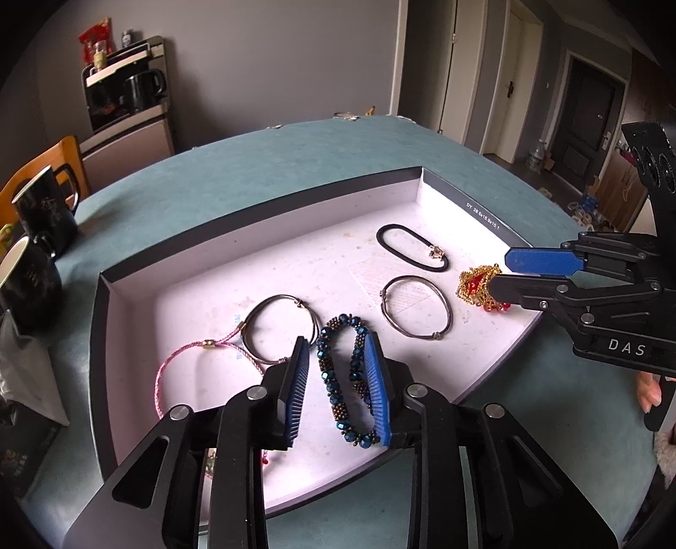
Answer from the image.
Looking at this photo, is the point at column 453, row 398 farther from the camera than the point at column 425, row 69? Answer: No
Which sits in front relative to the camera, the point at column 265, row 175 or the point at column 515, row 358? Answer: point at column 515, row 358
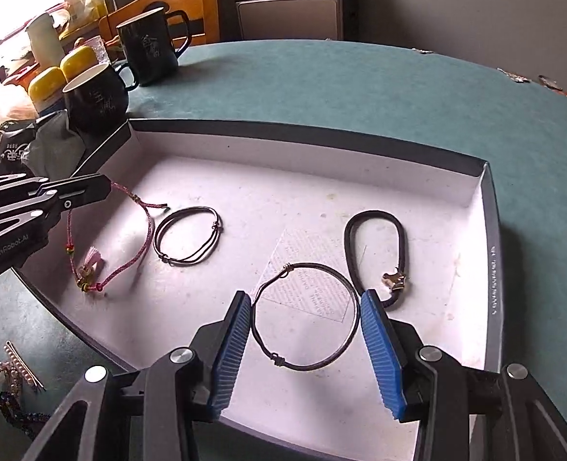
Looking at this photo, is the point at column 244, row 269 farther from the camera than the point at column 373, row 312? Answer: Yes
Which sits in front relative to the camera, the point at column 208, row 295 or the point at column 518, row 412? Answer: point at column 518, row 412
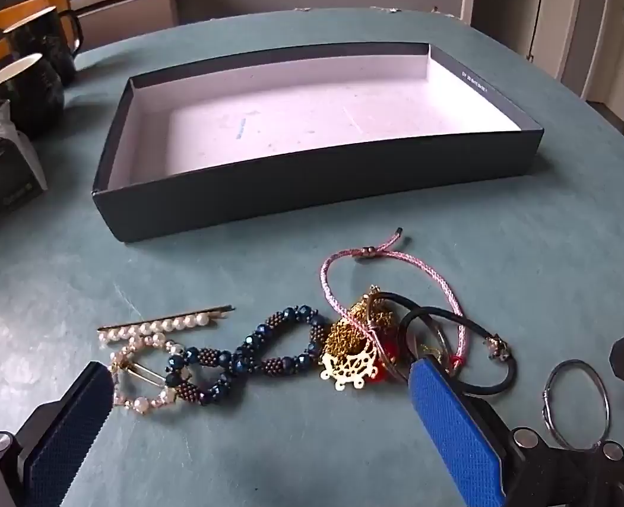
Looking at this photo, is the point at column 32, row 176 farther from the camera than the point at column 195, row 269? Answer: Yes
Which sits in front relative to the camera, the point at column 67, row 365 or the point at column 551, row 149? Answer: point at column 67, row 365
